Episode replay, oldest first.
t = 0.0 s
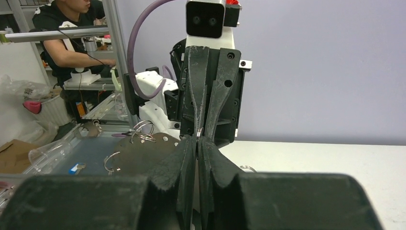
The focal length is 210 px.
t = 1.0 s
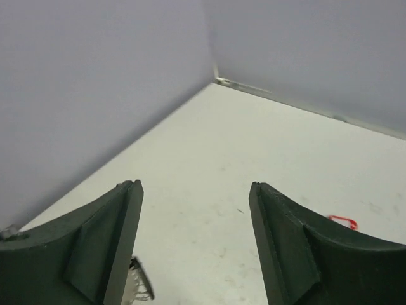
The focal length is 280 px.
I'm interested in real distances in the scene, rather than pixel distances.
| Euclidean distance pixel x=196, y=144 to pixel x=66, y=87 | 34 centimeters |
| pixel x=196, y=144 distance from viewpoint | 74 centimeters |
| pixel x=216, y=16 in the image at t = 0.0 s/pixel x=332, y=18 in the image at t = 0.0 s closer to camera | pixel x=216, y=16 in the image at t = 0.0 s |
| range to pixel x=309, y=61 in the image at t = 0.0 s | 62 centimeters |
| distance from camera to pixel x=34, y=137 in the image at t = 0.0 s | 225 centimeters |
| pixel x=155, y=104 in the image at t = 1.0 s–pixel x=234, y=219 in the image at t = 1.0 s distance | 45 centimeters |
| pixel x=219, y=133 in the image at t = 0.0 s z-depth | 22 centimeters |
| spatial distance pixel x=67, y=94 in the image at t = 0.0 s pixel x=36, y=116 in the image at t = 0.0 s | 142 centimeters |
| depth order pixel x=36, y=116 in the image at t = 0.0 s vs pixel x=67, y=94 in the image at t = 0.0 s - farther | pixel x=36, y=116 in the image at t = 0.0 s |
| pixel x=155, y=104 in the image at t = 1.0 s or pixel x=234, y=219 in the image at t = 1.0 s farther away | pixel x=155, y=104 in the image at t = 1.0 s |
